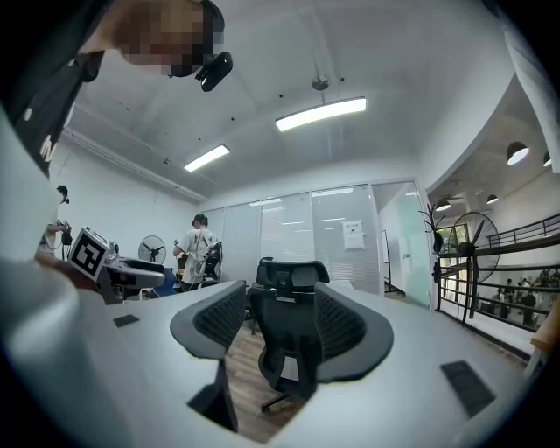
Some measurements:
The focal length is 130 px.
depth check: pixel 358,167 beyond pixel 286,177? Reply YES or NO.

NO

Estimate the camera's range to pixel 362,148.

2.30 m

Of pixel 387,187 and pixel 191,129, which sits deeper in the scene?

Pixel 191,129

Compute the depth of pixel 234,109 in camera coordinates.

2.11 m

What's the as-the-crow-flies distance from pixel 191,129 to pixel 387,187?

4.39 m

